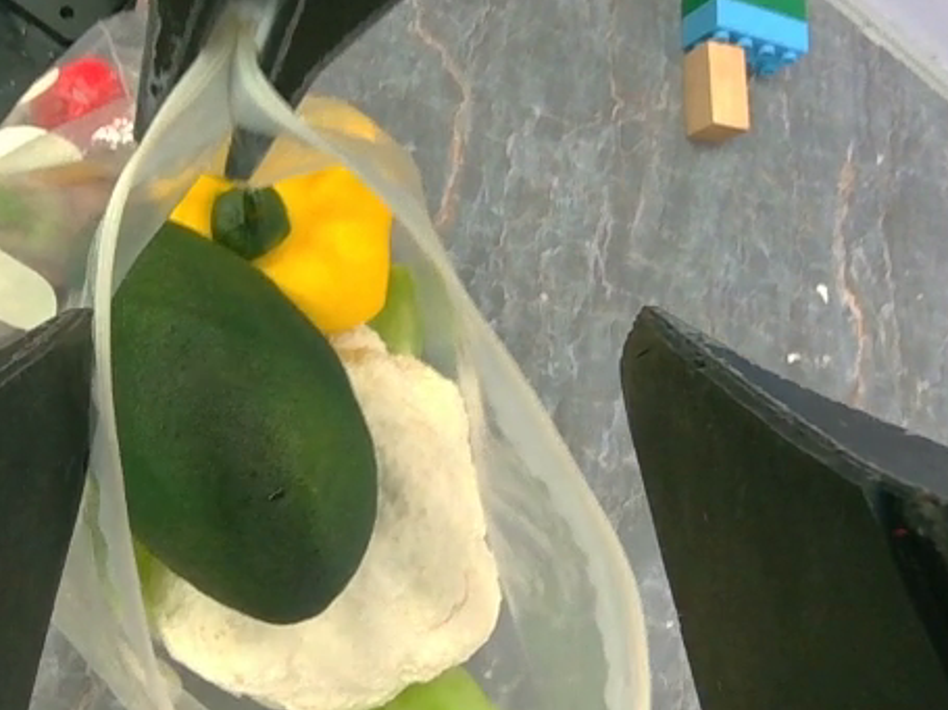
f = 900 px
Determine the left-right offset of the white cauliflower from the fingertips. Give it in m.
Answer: 0.01 m to the right, roughly.
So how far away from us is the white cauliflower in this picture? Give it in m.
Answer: Close to 0.22 m.
